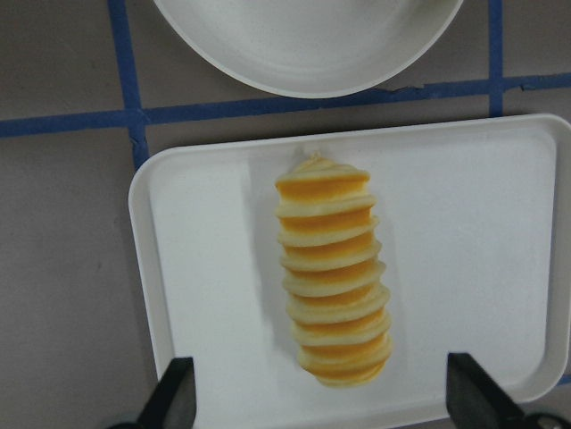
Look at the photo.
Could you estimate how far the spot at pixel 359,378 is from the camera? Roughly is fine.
269 millimeters
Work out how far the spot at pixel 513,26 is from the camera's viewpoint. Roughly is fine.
271 millimeters
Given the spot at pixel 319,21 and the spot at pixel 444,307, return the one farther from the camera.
the spot at pixel 444,307
